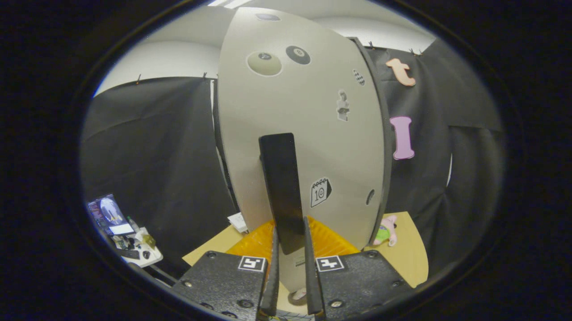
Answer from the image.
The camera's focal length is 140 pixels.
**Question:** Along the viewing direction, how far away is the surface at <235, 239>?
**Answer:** It's roughly 68 centimeters from the lens.

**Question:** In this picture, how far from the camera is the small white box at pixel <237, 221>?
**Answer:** It's roughly 70 centimeters from the lens.

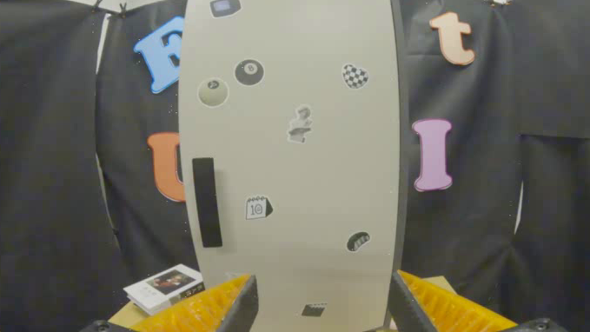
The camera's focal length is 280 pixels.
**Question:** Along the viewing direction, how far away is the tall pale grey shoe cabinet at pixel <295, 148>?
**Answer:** It's roughly 38 centimeters from the lens.

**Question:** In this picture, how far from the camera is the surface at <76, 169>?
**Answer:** It's roughly 87 centimeters from the lens.

